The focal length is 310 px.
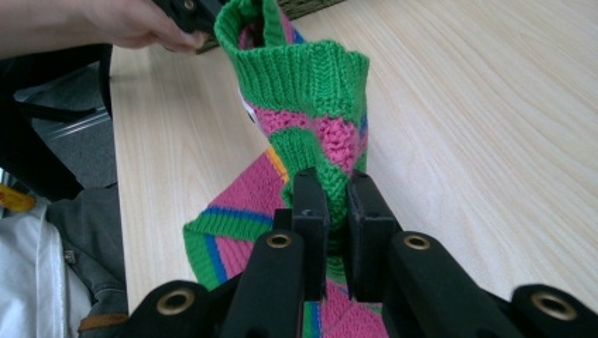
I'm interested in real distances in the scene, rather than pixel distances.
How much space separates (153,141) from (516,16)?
395 mm

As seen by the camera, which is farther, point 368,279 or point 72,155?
point 72,155

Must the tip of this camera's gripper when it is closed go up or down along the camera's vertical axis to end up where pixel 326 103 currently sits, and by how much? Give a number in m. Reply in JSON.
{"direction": "up", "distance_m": 0.028}

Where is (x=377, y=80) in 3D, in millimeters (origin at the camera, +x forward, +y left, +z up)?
(301, -77, 86)

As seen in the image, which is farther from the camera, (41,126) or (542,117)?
(41,126)

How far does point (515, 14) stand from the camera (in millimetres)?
316

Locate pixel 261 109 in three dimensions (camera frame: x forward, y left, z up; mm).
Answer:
(133, 16, 26)

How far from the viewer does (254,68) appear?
113mm

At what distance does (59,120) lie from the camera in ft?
3.961

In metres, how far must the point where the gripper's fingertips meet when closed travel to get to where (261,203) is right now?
0.144

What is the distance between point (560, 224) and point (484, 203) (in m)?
0.049

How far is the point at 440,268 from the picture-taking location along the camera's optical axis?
0.061m

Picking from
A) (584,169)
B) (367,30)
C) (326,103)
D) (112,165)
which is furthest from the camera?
(112,165)

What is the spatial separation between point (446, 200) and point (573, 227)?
8.2 cm

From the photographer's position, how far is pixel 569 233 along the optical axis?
20.9cm

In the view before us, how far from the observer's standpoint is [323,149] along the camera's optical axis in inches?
3.97

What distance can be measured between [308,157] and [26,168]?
0.525m

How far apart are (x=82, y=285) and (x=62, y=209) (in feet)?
0.417

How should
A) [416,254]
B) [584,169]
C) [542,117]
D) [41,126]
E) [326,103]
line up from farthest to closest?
[41,126] → [542,117] → [584,169] → [326,103] → [416,254]

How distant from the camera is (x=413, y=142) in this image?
0.858 feet

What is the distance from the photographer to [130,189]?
28.1 cm

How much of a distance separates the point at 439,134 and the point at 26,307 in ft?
1.322

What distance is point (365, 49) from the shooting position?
1.064ft

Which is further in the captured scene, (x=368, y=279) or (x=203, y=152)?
(x=203, y=152)

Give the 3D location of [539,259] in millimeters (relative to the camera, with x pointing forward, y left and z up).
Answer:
(204, -161, -61)

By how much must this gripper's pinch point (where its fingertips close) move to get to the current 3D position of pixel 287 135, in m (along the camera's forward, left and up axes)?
(0.026, 0.014, 0.021)

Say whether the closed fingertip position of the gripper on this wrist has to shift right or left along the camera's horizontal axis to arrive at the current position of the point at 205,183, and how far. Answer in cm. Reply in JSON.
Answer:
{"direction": "left", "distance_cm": 9.2}
